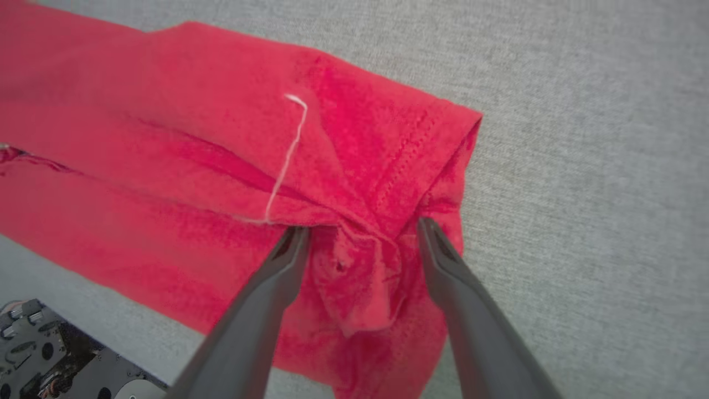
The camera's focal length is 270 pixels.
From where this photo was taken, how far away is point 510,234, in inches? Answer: approx. 4.2 in
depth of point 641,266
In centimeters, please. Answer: approx. 9.8 cm
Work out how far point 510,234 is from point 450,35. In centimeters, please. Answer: approx. 9.3 cm
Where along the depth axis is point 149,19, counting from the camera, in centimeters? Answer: approx. 15.7 cm
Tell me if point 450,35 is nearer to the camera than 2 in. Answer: no
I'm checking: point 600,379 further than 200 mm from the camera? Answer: no
